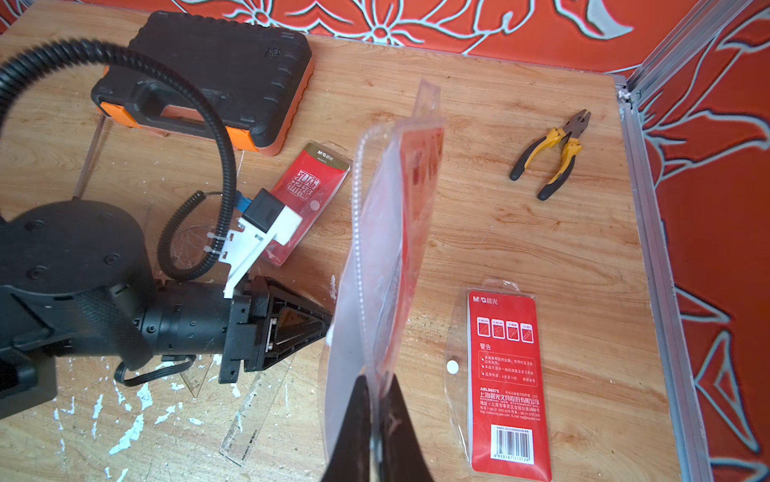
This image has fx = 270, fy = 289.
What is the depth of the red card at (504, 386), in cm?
29.2
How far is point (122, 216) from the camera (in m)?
0.17
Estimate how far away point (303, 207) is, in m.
0.36
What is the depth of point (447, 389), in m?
0.29
